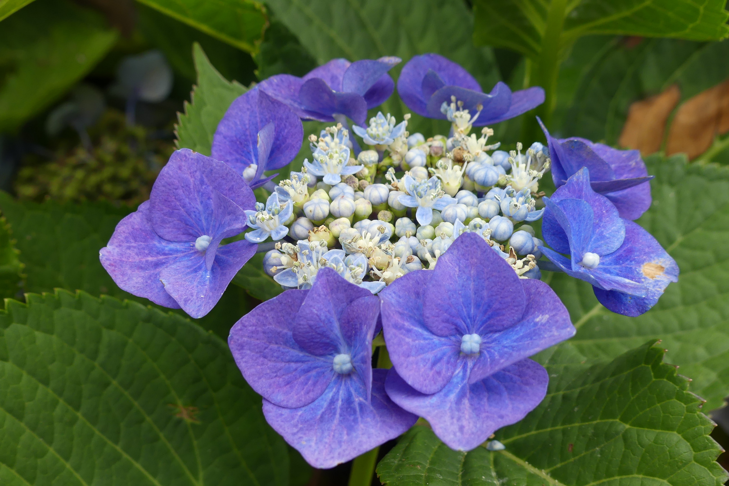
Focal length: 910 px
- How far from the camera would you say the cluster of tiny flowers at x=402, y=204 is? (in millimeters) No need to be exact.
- 196 mm
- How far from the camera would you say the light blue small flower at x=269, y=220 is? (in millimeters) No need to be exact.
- 190 mm
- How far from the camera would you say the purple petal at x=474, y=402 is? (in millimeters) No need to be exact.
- 174 mm
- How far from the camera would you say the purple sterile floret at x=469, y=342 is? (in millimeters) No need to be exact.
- 178 mm
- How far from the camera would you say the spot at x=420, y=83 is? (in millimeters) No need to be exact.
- 233 mm
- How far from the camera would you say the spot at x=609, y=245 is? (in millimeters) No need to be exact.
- 194 mm
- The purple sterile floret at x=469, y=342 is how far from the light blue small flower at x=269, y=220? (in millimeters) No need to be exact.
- 49 mm
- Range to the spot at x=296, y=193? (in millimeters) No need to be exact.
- 198 mm
